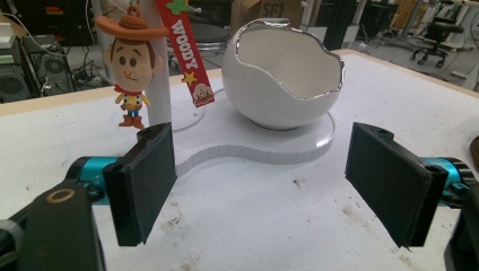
Q: For my lab report, what is the width of the white eggshell-shaped bowl?
A: around 12.8 cm
Q: How far would I have to move to get from the white eggshell-shaped bowl seen at (282, 72) to the cowboy figure keychain seen at (131, 72) in a straight line?
A: around 22.4 cm
Q: Is the cowboy figure keychain or is the white eggshell-shaped bowl the farther one from the camera?
A: the white eggshell-shaped bowl
Q: How far does the red strap lie from the point of view of this shot?
A: around 17.3 cm
